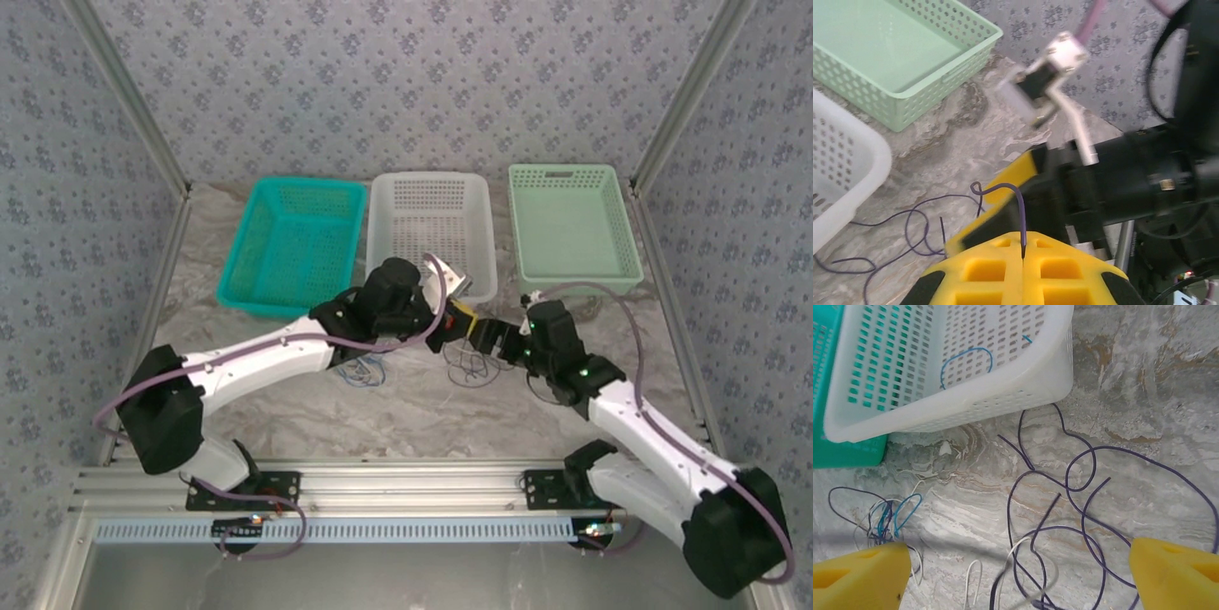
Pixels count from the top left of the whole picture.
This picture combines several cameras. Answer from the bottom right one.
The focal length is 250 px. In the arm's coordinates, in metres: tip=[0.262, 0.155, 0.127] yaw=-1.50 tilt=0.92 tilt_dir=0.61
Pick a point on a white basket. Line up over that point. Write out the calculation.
White basket: at (1060, 363)
Spot straight below the gripper: (1104, 542)
Offset right in the image ≈ 0.002 m
Offset up in the image ≈ 0.117 m
Image right, in the arm's axes = (cos(yaw), sin(yaw)) = (cos(-1.50), sin(-1.50)) = (0.071, -0.997)
Image up, in the arm's axes = (-sin(yaw), cos(yaw)) = (0.997, 0.071)
Move = offset right × image right + offset up × image up = 0.002 × (0.071, -0.997) + 0.117 × (0.997, 0.071) = (0.117, 0.006) m
Target = tip + move = (0.262, 0.155) + (0.117, 0.006) = (0.379, 0.161) m
Length of the move = √(0.117² + 0.006²) = 0.117 m
Lined up already (within 0.02 m)? 0.117 ≥ 0.02, so no
